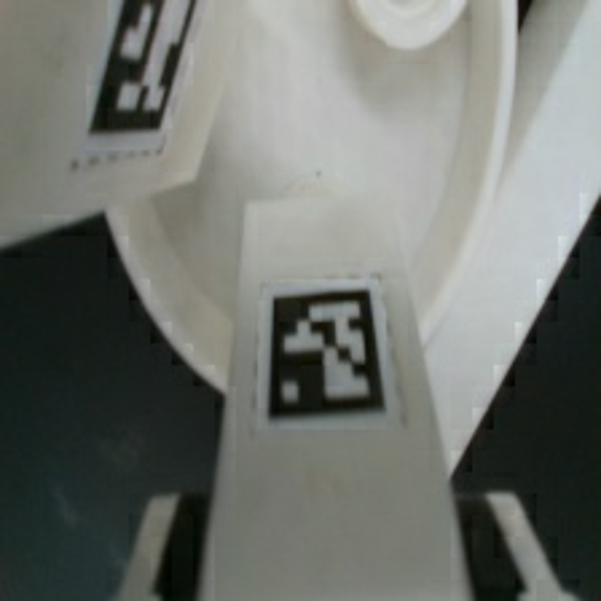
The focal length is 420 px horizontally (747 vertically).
In the comparison between the spot at pixel 551,218 and the spot at pixel 554,336, the closer to the camera is the spot at pixel 551,218.
In the comparison between the spot at pixel 417,103 and the spot at pixel 532,521, the closer to the camera is the spot at pixel 417,103.
In the comparison between the spot at pixel 207,489 and the spot at pixel 508,132, the closer to the camera is the spot at pixel 508,132.
Measured in 3D, the distance from the spot at pixel 417,103 to the spot at pixel 207,489 is 11.9 cm.
The spot at pixel 495,116 lies at roughly 10.5 cm from the camera.
